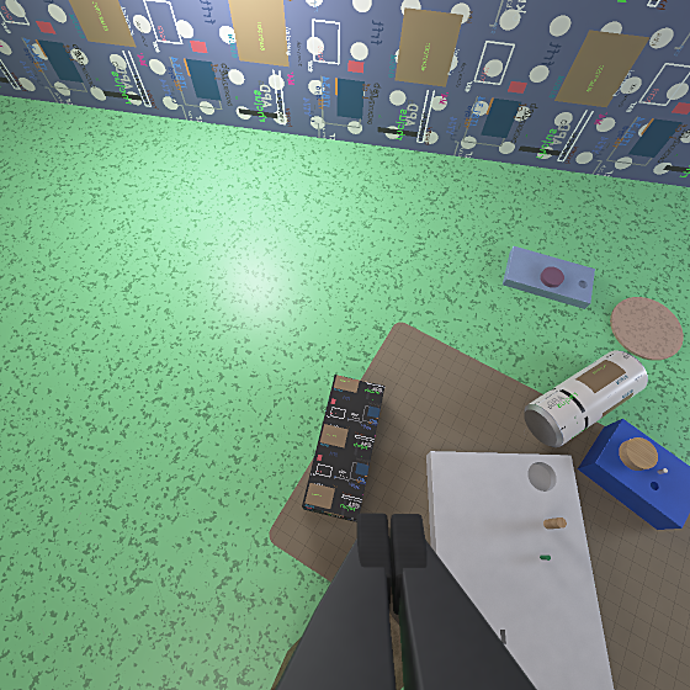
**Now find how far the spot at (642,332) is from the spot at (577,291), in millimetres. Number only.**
93

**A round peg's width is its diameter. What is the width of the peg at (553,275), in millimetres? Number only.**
28

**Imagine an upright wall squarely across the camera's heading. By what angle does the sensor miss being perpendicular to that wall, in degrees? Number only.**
25

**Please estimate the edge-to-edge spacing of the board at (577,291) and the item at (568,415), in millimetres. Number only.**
73

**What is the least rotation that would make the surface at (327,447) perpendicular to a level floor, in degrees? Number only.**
90

